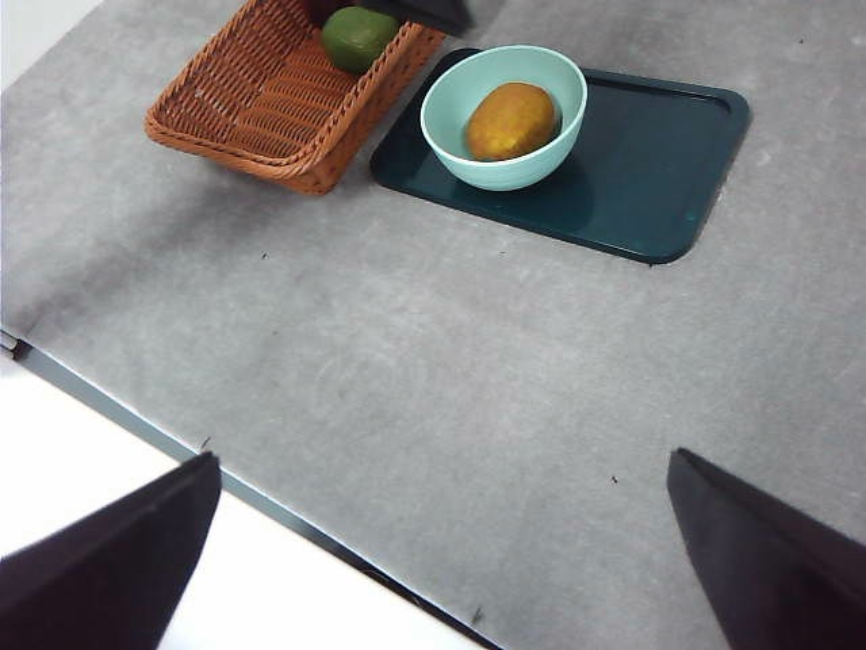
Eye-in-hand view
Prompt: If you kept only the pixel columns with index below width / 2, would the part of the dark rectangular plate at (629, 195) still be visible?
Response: no

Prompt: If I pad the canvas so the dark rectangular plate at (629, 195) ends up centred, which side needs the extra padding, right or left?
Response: right

